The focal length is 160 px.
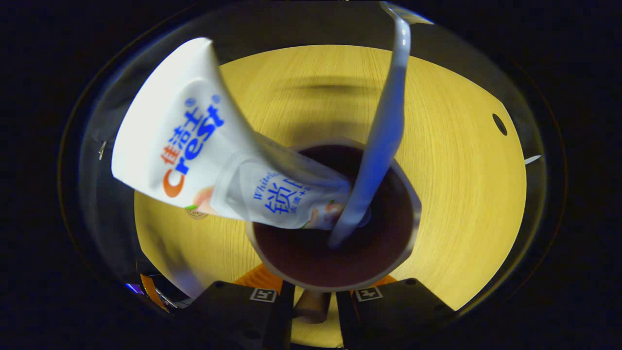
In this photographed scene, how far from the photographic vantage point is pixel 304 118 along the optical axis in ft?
0.56

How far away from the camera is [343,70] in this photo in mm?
173

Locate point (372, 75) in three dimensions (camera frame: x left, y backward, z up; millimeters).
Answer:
(-87, -162, 168)

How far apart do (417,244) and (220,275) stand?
26.6 centimetres

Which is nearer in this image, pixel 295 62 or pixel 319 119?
pixel 319 119

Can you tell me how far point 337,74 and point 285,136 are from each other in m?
0.13

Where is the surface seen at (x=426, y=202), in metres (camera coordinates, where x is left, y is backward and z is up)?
(-0.116, -0.125, -0.027)

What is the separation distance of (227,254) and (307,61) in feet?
1.17

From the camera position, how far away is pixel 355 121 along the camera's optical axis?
0.521ft

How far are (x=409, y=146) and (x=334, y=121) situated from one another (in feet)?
0.29

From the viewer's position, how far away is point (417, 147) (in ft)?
0.45

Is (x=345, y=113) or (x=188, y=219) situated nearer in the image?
(x=345, y=113)

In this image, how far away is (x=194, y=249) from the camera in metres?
0.18

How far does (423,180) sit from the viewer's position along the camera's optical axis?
0.13 metres

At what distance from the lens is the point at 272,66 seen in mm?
206

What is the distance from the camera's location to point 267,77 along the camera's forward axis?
20.1 cm

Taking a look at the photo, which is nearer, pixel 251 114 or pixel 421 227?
pixel 421 227
